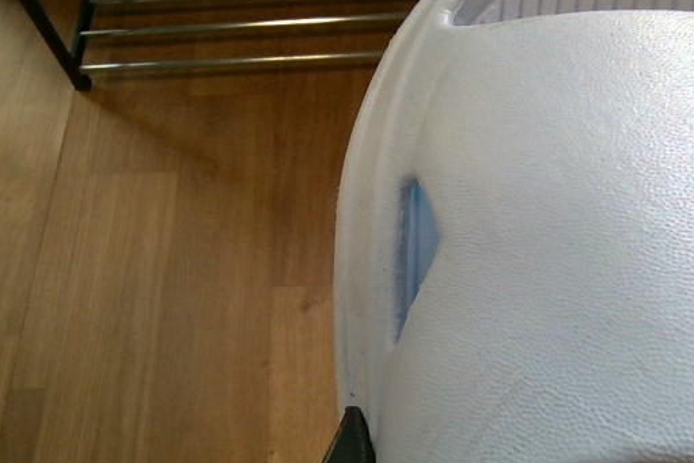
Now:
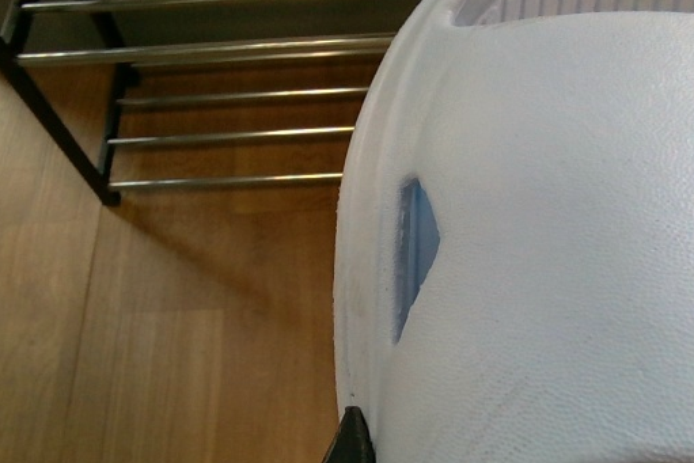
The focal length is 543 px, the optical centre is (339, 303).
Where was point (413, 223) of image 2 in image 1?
moved
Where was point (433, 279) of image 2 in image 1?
moved
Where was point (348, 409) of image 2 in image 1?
on the gripper
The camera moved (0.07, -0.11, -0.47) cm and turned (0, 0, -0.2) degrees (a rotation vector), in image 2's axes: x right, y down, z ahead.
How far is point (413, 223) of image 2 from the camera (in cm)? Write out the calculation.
In image 1: it moved, so can't triangulate
Depth ≈ 9.0 cm
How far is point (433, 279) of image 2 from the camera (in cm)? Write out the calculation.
In image 1: it moved, so can't triangulate
Depth ≈ 7.5 cm
